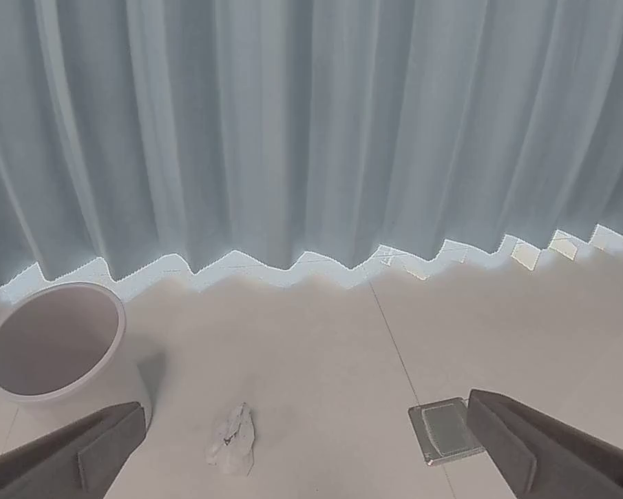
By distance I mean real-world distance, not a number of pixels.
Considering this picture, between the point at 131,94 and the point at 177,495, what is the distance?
752 millimetres

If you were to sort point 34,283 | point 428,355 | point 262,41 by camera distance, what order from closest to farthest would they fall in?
point 262,41
point 428,355
point 34,283

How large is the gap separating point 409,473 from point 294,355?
1.042 ft

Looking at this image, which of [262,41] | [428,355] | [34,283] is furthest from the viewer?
[34,283]

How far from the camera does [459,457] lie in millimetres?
535

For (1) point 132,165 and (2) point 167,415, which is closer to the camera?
(2) point 167,415

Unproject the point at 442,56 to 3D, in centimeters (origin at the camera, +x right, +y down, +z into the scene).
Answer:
(26.8, -38.8, 64.4)

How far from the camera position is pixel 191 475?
0.51 metres

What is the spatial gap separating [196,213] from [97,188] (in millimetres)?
227

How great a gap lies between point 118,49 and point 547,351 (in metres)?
1.12

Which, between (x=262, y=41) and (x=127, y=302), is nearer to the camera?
(x=262, y=41)

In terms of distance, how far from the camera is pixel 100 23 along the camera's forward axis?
0.55 metres

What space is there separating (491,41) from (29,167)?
3.393 feet

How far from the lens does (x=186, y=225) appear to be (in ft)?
2.58

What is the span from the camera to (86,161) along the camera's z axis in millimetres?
647

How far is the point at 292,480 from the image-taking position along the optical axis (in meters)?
0.52

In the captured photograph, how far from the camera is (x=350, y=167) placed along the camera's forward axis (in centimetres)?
76.8

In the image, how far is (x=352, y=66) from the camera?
64.4cm

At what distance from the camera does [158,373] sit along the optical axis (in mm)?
669

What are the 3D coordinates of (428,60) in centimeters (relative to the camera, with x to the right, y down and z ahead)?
(24.0, -38.3, 65.6)

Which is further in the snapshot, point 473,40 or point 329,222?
point 329,222

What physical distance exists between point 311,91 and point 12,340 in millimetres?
709

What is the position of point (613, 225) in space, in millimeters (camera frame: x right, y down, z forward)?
(1011, -70, 977)
